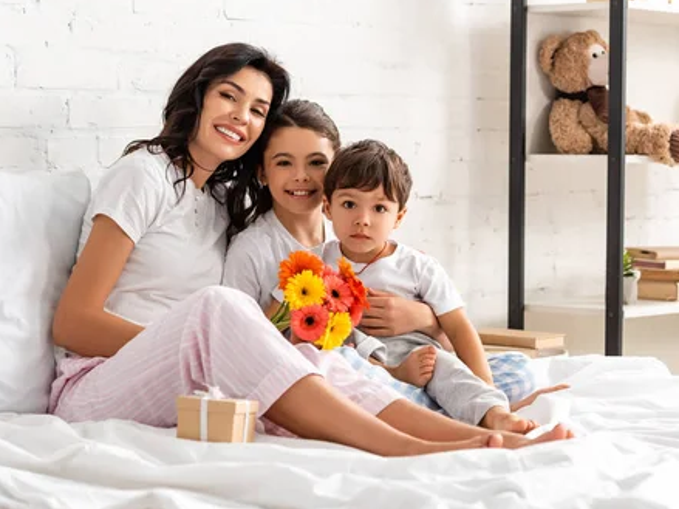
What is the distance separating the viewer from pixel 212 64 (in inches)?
103

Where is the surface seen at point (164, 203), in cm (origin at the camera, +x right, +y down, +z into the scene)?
(-32, -9, 251)

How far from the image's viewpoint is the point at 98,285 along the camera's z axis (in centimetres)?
234

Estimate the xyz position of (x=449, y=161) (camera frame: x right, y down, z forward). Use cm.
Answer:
(29, -25, 363)

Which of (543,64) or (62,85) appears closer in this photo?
(62,85)

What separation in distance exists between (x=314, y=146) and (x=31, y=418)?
2.61ft

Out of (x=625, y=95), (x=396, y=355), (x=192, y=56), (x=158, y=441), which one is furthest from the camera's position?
(x=625, y=95)

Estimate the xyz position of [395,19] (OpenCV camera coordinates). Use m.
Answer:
(0.14, -0.60, 3.48)

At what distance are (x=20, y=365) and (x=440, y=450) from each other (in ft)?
2.59

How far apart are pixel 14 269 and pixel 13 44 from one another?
21.6 inches

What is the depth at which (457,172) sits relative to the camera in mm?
3658

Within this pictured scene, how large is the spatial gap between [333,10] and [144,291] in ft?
3.73

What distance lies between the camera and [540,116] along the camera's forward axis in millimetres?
3739

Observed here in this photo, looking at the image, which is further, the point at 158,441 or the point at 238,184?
the point at 238,184

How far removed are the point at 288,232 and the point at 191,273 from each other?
0.77 ft

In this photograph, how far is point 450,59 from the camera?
11.9 feet

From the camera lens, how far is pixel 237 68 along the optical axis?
262 centimetres

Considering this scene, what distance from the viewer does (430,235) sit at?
3588 millimetres

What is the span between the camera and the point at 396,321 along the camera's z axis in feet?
8.24

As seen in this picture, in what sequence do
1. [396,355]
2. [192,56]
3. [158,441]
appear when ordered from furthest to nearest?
[192,56]
[396,355]
[158,441]

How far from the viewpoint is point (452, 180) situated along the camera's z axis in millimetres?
3646

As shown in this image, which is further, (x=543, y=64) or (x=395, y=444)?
(x=543, y=64)

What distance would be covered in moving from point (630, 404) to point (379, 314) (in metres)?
0.48
